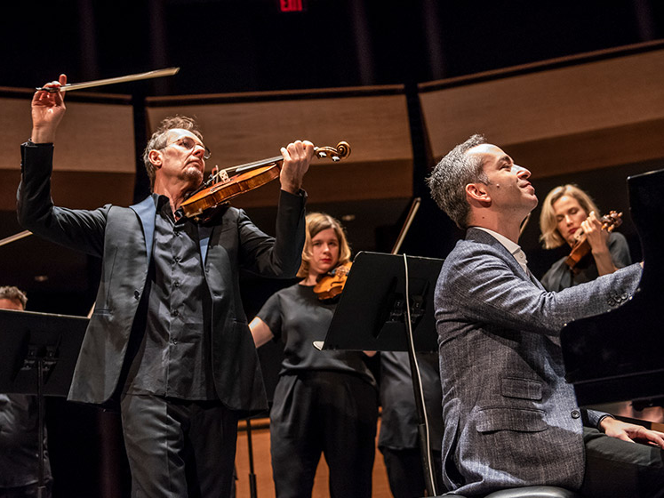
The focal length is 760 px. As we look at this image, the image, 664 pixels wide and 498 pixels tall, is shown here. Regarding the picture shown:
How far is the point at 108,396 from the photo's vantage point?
2076 mm

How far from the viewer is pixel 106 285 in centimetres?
223

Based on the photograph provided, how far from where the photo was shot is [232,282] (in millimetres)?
2337

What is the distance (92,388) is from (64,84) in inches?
35.1

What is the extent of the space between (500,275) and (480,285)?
0.17ft

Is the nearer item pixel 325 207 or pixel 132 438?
pixel 132 438

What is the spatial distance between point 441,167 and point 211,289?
76cm

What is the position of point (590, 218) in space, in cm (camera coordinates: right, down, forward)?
(107, -13, 314)

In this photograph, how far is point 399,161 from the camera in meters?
7.11

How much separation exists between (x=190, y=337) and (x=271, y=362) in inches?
68.0

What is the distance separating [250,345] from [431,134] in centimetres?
514

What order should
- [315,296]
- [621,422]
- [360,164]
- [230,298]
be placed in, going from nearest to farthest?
[621,422] < [230,298] < [315,296] < [360,164]

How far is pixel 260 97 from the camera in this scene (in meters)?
7.31

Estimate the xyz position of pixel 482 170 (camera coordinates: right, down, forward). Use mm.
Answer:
(403, -211, 2044)

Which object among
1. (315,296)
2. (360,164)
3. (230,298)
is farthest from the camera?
(360,164)

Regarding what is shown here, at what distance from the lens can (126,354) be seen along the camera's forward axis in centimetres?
213

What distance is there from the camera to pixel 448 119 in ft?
23.2

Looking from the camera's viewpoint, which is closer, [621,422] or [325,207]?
[621,422]

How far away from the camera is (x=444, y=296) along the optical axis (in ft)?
6.15

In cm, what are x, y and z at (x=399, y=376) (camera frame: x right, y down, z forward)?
(36, 68, 406)

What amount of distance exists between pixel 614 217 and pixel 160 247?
237 cm

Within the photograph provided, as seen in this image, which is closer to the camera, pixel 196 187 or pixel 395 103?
pixel 196 187

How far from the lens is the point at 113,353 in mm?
2129
